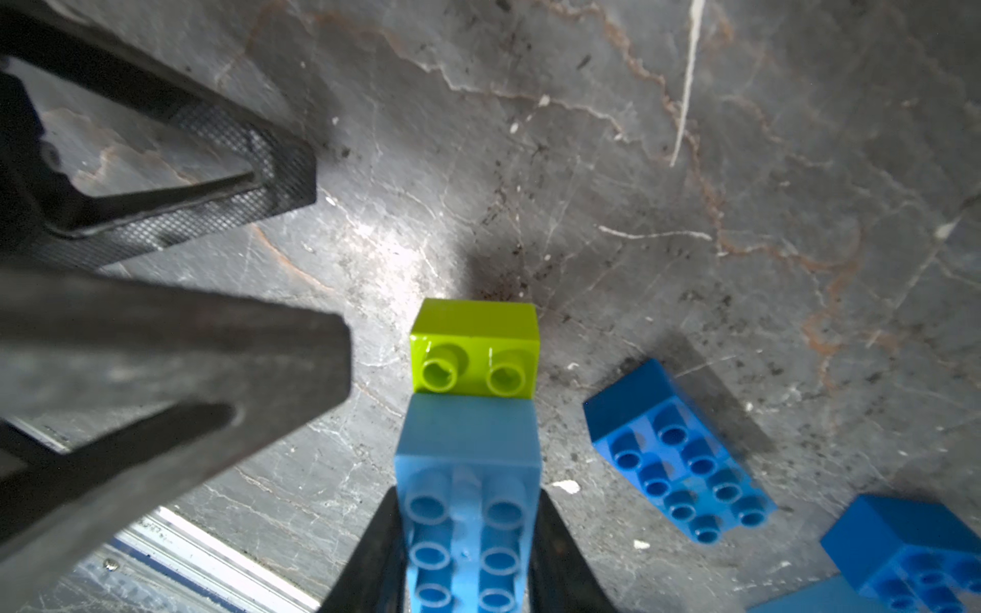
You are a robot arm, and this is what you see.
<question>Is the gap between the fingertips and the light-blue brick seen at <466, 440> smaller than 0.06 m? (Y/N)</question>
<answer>Y</answer>
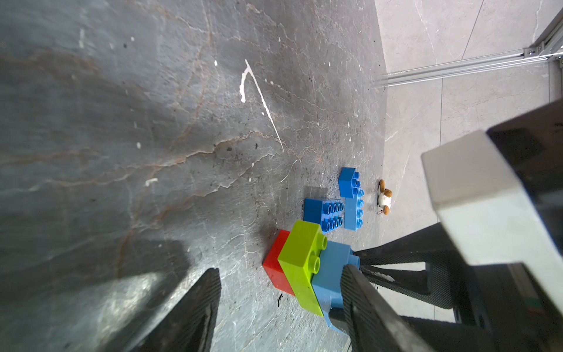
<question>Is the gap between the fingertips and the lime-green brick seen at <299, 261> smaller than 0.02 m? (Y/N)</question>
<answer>N</answer>
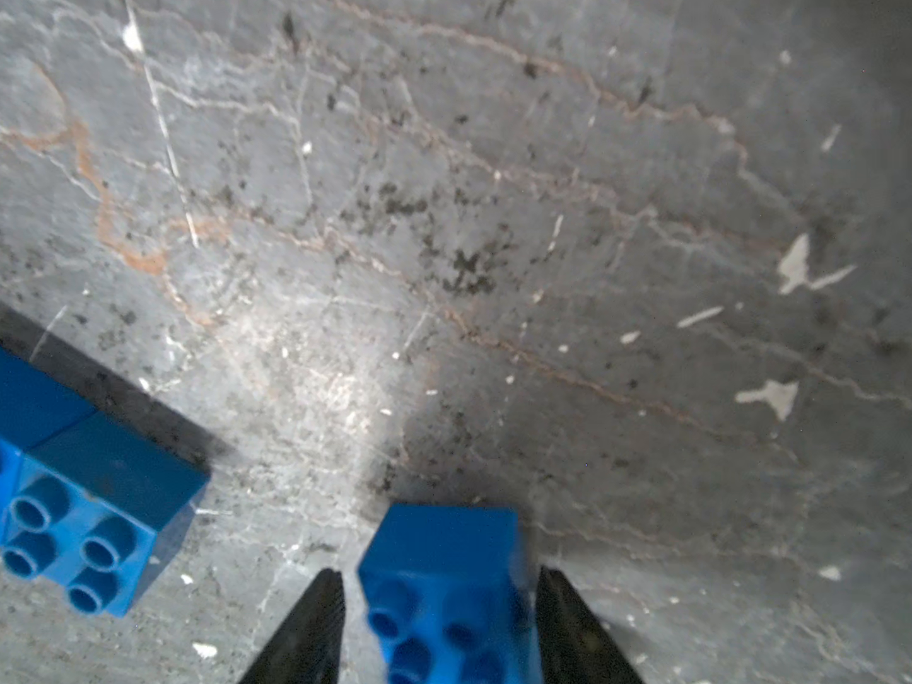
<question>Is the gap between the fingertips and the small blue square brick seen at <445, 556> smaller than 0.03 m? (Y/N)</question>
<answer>Y</answer>
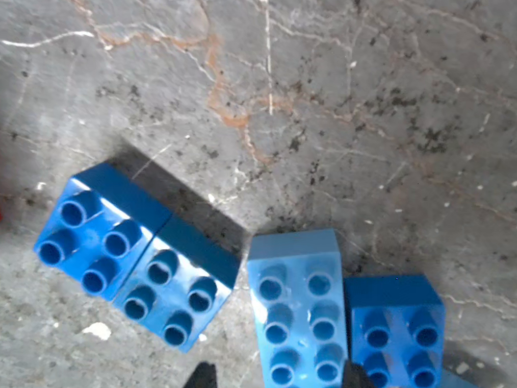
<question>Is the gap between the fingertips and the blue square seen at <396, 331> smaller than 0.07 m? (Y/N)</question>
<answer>Y</answer>
